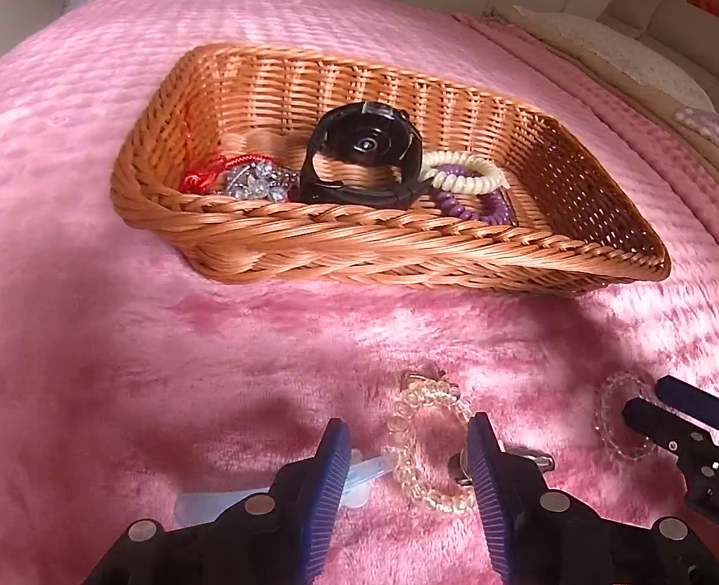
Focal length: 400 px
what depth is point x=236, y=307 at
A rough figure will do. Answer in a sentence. Measured from the camera, point x=236, y=307 is 17 cm away.
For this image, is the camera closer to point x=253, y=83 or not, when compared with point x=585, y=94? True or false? true
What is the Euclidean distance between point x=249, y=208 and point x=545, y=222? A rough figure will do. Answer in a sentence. The 3D distance between point x=249, y=208 and point x=545, y=222 comes to 23 cm.
